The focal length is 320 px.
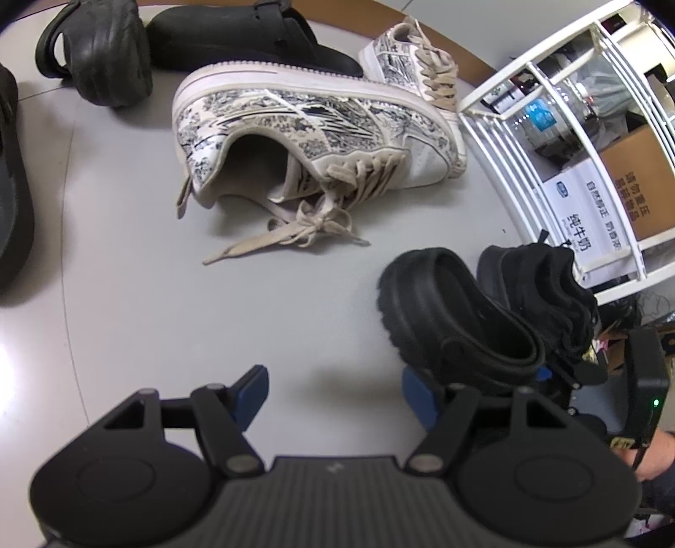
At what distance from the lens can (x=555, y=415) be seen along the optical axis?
6.8 centimetres

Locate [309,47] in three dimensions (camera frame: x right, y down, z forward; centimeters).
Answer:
(-3.5, -28.2, 27.2)

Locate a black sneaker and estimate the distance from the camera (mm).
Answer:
(539, 290), 317 mm

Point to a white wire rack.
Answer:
(548,139)

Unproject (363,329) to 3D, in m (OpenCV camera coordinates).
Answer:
(0.020, 0.031, 0.272)

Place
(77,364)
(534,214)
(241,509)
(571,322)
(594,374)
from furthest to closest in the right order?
(534,214) → (571,322) → (594,374) → (77,364) → (241,509)

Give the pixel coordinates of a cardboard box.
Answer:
[633, 181]

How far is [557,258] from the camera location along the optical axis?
0.342 m

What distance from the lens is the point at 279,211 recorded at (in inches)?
9.91

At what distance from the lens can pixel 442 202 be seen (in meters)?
0.386

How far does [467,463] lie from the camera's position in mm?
56

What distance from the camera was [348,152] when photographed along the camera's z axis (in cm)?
21.7

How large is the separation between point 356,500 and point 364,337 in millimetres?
223

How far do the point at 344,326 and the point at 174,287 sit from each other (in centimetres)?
14.1

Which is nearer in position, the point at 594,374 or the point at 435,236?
the point at 594,374

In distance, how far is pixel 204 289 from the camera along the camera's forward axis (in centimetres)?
21.4

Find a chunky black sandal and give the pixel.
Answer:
(101, 50)

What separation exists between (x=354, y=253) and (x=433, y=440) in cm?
23.7

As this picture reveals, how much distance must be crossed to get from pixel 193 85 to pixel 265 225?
134mm

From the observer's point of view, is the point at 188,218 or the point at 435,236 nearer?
the point at 188,218

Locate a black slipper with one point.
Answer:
(13, 189)

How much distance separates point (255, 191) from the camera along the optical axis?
247mm

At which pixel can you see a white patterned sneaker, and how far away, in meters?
(312, 126), 0.195 meters
